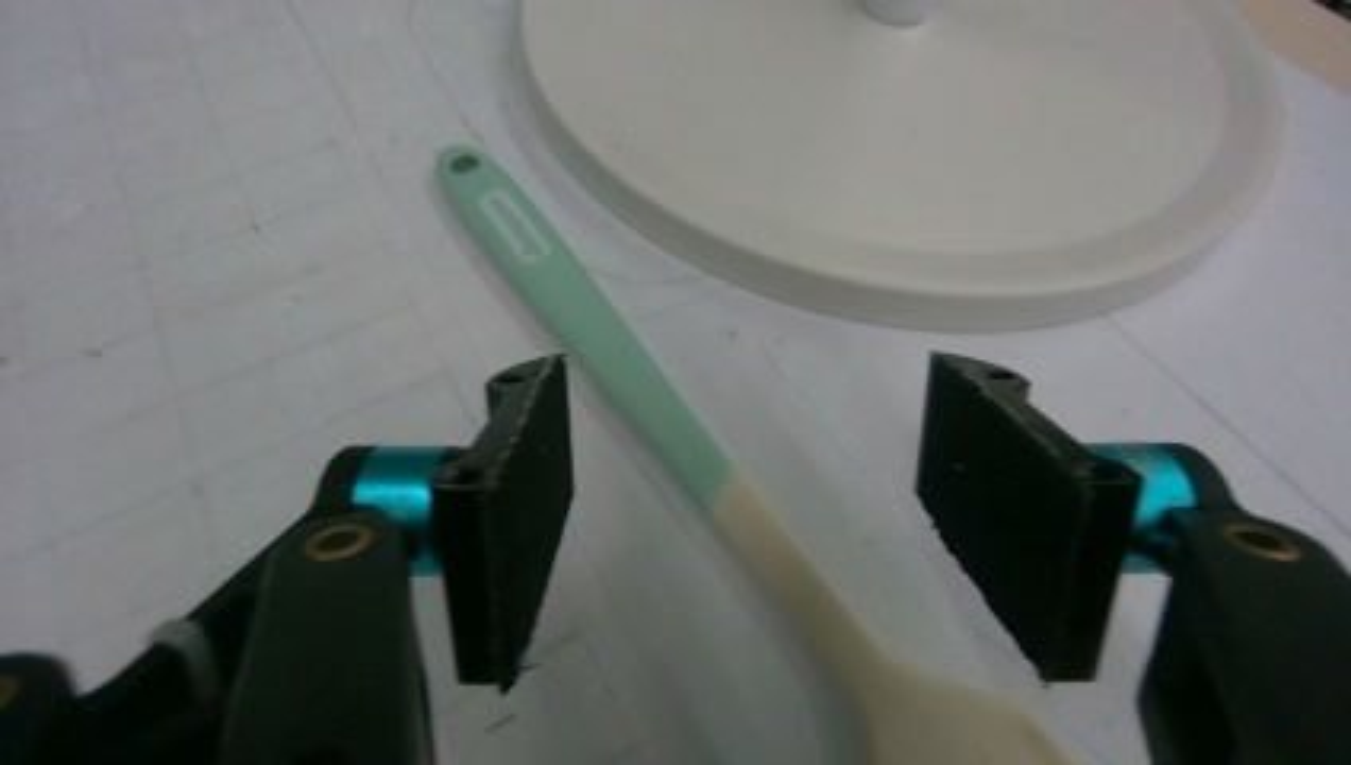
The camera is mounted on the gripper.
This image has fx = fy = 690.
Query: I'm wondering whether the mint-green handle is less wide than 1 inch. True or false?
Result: True
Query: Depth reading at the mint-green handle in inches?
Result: 6
